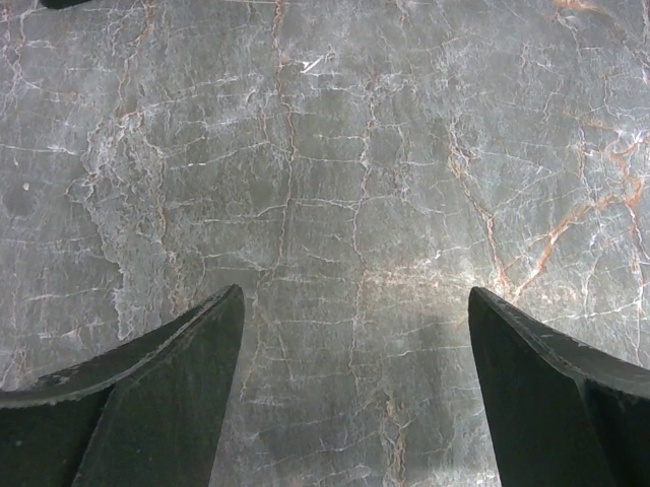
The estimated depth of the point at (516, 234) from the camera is 18 centimeters.
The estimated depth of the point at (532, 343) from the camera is 9 centimeters.
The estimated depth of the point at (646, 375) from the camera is 7 centimeters.
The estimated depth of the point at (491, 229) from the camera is 18 centimeters.
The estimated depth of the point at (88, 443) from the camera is 7 centimeters.
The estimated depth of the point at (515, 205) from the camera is 18 centimeters.
